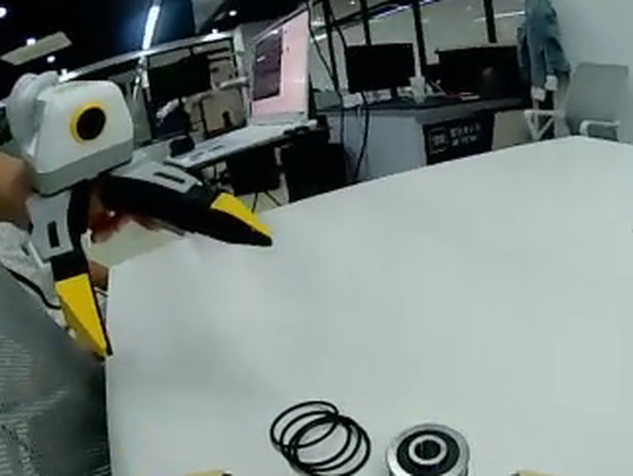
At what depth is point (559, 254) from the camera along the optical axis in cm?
38.2

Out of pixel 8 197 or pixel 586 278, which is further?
pixel 586 278

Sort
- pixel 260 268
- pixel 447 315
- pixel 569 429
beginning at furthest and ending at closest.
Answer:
pixel 260 268 → pixel 447 315 → pixel 569 429

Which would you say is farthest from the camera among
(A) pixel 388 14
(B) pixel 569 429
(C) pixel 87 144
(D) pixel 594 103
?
(A) pixel 388 14

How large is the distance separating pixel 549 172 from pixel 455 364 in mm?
575

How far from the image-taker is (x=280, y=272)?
0.457 meters

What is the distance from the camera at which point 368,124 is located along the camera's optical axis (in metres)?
2.375

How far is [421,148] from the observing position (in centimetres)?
211.5

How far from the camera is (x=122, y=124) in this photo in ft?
0.849

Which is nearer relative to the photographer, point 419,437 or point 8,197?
point 419,437

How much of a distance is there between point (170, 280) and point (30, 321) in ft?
0.713

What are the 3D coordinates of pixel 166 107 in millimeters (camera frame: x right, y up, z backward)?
(-1389, 1219, -3536)

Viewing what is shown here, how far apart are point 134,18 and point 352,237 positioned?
4.845 m

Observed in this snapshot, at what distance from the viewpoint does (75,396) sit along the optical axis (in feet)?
0.961

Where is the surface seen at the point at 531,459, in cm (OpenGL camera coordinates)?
(11.3, -11.5, -17.6)

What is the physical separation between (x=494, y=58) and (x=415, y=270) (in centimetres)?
273.3

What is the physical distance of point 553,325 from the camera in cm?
27.8

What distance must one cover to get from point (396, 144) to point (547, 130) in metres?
0.945

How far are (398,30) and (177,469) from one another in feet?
15.139

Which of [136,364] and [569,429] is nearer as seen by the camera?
[569,429]

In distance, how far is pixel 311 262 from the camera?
18.44 inches

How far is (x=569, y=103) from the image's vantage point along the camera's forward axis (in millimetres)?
2058

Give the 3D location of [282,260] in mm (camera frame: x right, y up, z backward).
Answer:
(-40, -26, -488)
